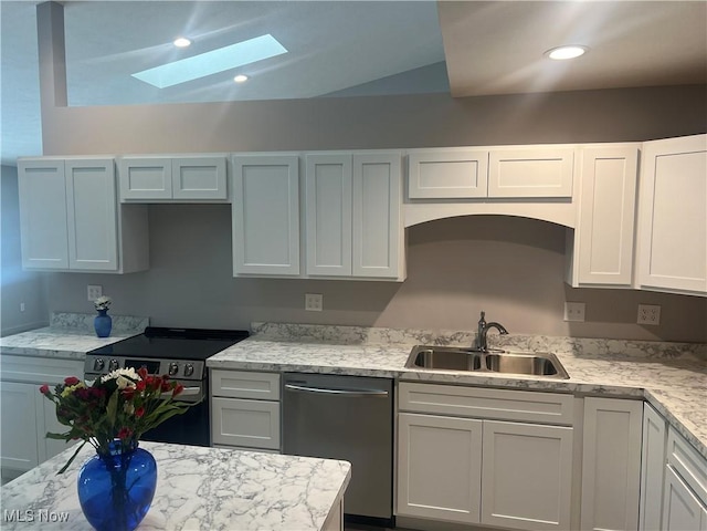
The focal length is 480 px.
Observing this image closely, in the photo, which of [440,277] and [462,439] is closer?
[462,439]

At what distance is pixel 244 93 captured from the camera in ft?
15.4

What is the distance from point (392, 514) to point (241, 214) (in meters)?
1.88

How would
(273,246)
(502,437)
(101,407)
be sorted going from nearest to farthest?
(101,407)
(502,437)
(273,246)

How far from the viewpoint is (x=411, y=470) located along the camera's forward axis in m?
2.53

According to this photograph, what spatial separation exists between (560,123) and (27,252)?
11.3ft

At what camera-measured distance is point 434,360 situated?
291cm

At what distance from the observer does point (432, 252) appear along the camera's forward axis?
2.98m

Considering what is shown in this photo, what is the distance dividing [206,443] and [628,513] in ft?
7.21

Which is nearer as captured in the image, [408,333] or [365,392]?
[365,392]

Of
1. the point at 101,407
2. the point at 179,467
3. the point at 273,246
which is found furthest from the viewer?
the point at 273,246

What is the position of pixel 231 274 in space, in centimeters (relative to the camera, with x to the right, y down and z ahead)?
(-83, 6, 325)

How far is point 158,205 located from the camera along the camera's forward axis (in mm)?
3311

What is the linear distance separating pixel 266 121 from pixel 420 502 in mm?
2458

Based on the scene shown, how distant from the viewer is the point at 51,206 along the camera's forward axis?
3100 mm

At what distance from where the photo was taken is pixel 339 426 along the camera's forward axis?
2.56 m

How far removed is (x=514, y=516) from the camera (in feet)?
7.95

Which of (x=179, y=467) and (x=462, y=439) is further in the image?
(x=462, y=439)

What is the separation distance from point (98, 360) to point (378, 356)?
161cm

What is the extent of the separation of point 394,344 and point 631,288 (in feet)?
4.43

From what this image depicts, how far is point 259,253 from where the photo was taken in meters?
2.88

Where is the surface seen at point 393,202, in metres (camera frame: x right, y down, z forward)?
(0.23, -0.35, 2.69)

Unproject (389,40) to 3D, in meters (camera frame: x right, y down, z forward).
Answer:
(0.30, -1.86, 3.98)
